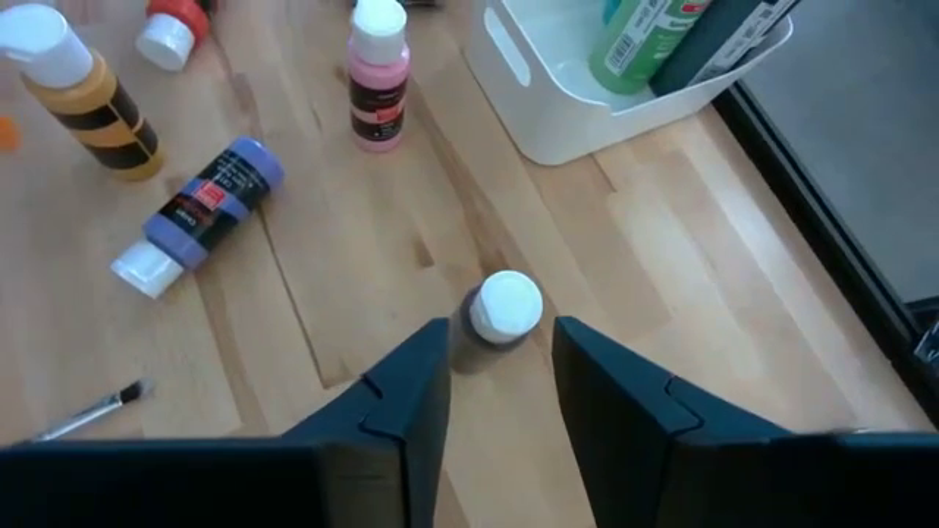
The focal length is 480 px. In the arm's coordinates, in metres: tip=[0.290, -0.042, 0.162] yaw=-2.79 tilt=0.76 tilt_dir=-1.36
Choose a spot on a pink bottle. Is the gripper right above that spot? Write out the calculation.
Pink bottle: pixel (379, 53)
Where the gripper would land: (444, 407)
Offset right in the image ≈ -0.044 m
Offset up in the image ≈ 0.163 m
Image right, in the arm's axes = (cos(yaw), sin(yaw)) = (cos(-2.79), sin(-2.79)) = (-0.939, -0.344)
Image up, in the arm's axes = (-sin(yaw), cos(yaw)) = (0.344, -0.939)
Move = offset right * image right + offset up * image up = -0.044 * (-0.939, -0.344) + 0.163 * (0.344, -0.939) = (0.097, -0.138) m
Goal = tip + move = (0.290, -0.042) + (0.097, -0.138) = (0.387, -0.180) m
Distance to move = sqrt(0.097^2 + (-0.138)^2) = 0.169 m
Lined up (within 0.02 m)? 0.169 >= 0.02, so no
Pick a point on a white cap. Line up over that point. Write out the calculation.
White cap: pixel (506, 307)
Where the gripper would land: (444, 407)
Offset right in the image ≈ 0.015 m
Offset up in the image ≈ 0.031 m
Image right, in the arm's axes = (cos(yaw), sin(yaw)) = (cos(-2.79), sin(-2.79)) = (-0.939, -0.344)
Image up, in the arm's axes = (-sin(yaw), cos(yaw)) = (0.344, -0.939)
Move = offset right * image right + offset up * image up = 0.015 * (-0.939, -0.344) + 0.031 * (0.344, -0.939) = (-0.003, -0.034) m
Goal = tip + move = (0.290, -0.042) + (-0.003, -0.034) = (0.287, -0.076) m
Distance to move = sqrt((-0.003)^2 + (-0.034)^2) = 0.034 m
Lined up before moving (within 0.02 m)? 0.034 >= 0.02, so no
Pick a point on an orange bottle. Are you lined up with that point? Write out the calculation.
Orange bottle: pixel (69, 79)
Where the gripper would land: (444, 407)
Offset right in the image ≈ -0.178 m
Offset up in the image ≈ 0.129 m
Image right, in the arm's axes = (cos(yaw), sin(yaw)) = (cos(-2.79), sin(-2.79)) = (-0.939, -0.344)
Image up, in the arm's axes = (-sin(yaw), cos(yaw)) = (0.344, -0.939)
Move = offset right * image right + offset up * image up = -0.178 * (-0.939, -0.344) + 0.129 * (0.344, -0.939) = (0.212, -0.060) m
Goal = tip + move = (0.290, -0.042) + (0.212, -0.060) = (0.502, -0.102) m
Distance to move = sqrt(0.212^2 + (-0.060)^2) = 0.220 m
Lined up (within 0.02 m)? 0.220 >= 0.02, so no
